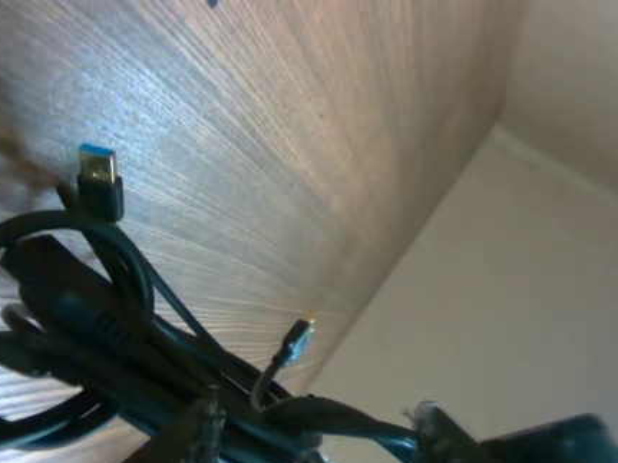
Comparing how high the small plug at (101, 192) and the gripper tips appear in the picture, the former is higher.
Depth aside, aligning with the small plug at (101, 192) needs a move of 8.3 centimeters left and 1.8 centimeters up.
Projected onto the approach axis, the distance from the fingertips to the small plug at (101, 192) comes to 9.7 centimeters.
